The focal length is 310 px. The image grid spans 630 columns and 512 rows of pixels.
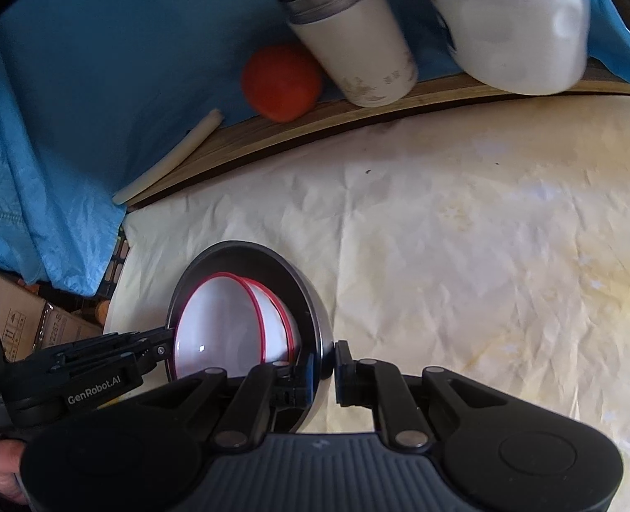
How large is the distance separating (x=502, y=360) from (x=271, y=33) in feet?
1.005

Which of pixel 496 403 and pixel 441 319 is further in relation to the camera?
pixel 441 319

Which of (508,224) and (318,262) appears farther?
(318,262)

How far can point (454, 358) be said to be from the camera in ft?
0.637

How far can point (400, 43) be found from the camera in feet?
0.576

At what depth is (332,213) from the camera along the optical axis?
0.290m

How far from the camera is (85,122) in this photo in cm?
30.2

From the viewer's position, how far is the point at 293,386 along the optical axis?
3.82 inches

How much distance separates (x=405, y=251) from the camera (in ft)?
0.791

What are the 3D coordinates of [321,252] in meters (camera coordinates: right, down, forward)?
(0.005, -0.003, 0.280)

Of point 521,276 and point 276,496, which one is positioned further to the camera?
point 521,276

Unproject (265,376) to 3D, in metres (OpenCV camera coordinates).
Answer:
(-0.015, 0.035, 0.086)

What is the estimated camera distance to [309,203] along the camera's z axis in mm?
308

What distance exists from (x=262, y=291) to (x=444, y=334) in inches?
5.36

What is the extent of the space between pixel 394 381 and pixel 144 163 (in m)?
0.446

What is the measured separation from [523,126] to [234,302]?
24.4cm

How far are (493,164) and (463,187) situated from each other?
1.32 inches

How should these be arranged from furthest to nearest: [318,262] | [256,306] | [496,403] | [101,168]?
[101,168], [318,262], [256,306], [496,403]

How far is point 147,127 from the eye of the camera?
0.346 m

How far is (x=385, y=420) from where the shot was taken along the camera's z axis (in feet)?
0.201

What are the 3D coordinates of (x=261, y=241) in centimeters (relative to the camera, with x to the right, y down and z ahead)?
(-5.6, -1.6, 32.6)

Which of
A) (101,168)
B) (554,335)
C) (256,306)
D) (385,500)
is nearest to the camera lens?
(385,500)
